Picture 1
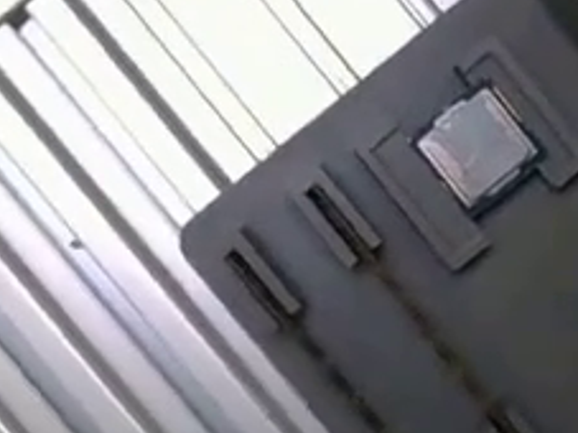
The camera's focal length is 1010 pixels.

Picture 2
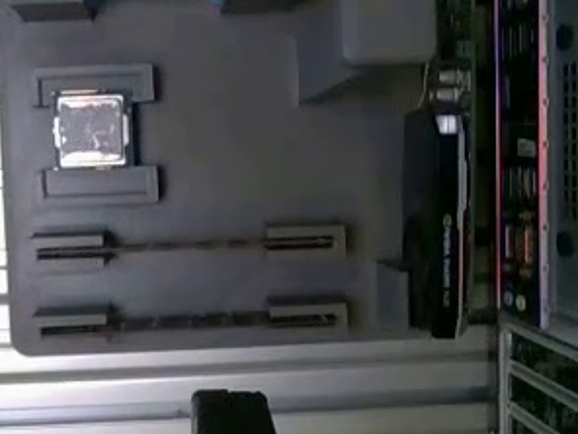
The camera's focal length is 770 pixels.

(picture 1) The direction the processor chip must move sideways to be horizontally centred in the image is left.
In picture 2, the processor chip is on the left.
